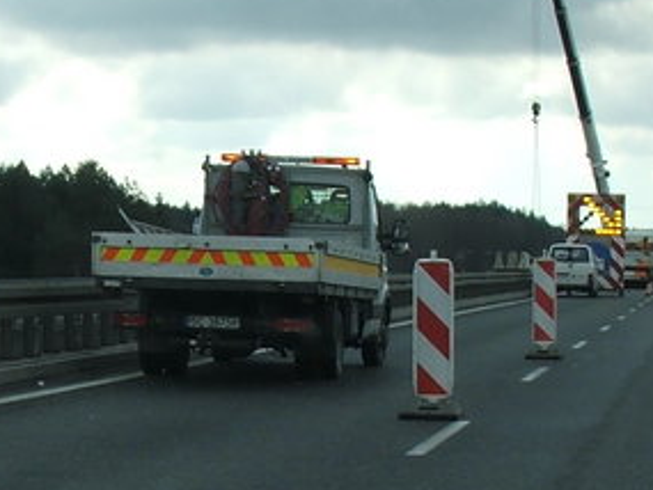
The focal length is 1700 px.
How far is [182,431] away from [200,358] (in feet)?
31.1

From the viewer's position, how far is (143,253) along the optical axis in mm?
18113

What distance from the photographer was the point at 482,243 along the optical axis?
240ft

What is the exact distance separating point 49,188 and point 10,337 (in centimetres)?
2658

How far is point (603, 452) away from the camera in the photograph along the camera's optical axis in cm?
1262

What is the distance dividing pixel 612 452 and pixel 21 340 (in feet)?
29.8

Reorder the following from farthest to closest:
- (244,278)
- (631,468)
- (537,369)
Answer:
(537,369), (244,278), (631,468)

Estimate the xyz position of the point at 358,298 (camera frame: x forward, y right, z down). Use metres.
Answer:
(20.84, 0.39, 0.66)

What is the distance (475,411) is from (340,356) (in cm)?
370

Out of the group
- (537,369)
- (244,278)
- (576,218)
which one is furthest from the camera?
(576,218)

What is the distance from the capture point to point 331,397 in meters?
17.4

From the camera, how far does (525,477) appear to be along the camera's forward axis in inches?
439

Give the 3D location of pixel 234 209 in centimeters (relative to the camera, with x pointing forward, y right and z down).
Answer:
(2105, -114, -44)

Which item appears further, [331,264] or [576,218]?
[576,218]

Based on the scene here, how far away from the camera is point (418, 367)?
15.6m

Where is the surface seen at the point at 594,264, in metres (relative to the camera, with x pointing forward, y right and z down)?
(69.55, 10.82, 0.80)

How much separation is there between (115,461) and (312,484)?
63.0 inches

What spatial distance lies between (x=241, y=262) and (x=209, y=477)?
731 centimetres

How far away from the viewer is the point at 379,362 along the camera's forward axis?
22628mm

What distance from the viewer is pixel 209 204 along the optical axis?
21.3 metres

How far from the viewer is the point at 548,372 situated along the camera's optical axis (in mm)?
21904

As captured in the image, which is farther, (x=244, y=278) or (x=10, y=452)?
(x=244, y=278)

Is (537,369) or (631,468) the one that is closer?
(631,468)
